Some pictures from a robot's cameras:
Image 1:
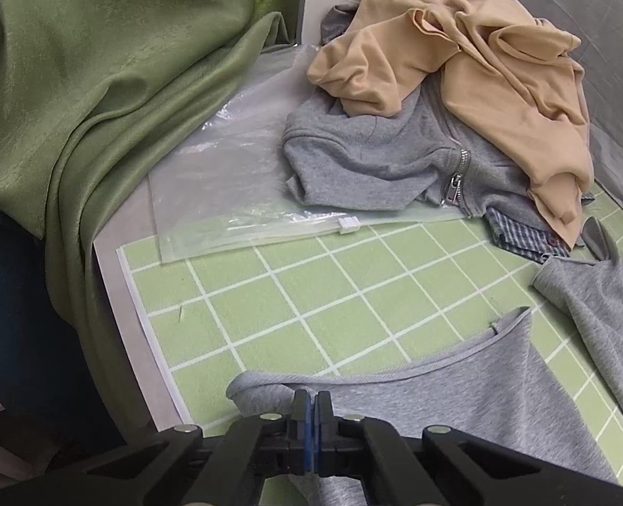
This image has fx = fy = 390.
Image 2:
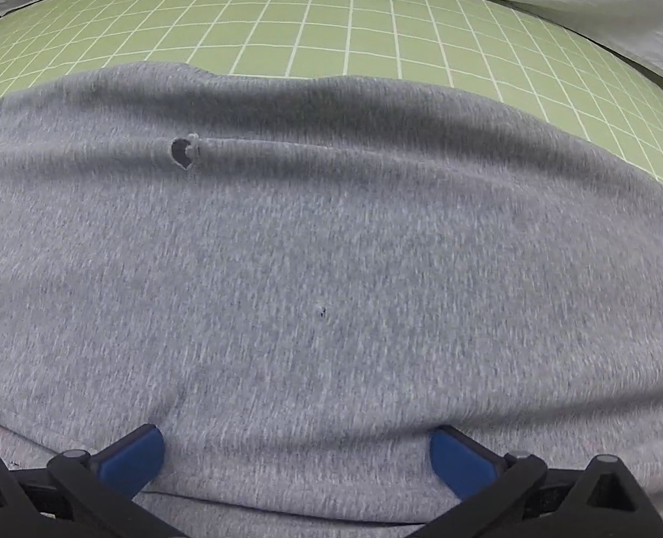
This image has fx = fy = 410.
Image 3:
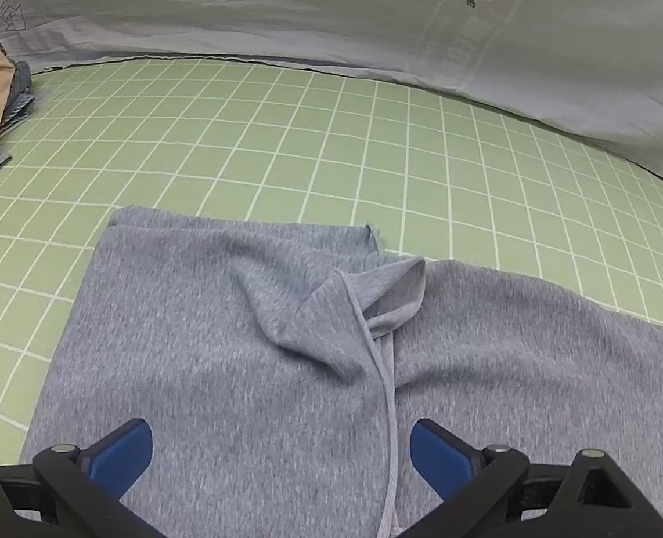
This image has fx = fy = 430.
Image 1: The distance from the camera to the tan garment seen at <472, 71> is 37.7 cm.
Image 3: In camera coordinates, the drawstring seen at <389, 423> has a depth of 20.5 cm.
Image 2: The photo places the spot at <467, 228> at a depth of 19.1 cm.
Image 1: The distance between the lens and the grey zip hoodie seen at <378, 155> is 36.3 cm.
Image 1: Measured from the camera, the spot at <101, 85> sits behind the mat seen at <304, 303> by 6.0 cm.
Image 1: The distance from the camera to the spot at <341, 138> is 35.0 cm.
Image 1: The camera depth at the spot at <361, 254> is 28.4 cm.
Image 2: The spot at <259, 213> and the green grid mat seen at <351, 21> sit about 23.4 cm from each other.
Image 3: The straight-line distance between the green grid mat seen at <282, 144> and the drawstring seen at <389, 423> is 27.0 cm.
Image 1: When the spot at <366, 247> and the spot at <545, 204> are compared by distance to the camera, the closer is the spot at <366, 247>.
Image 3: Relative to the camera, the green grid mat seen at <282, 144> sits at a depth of 38.2 cm.
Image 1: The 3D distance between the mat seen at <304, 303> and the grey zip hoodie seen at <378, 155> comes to 18.3 cm.
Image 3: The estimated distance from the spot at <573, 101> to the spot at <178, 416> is 53.6 cm.
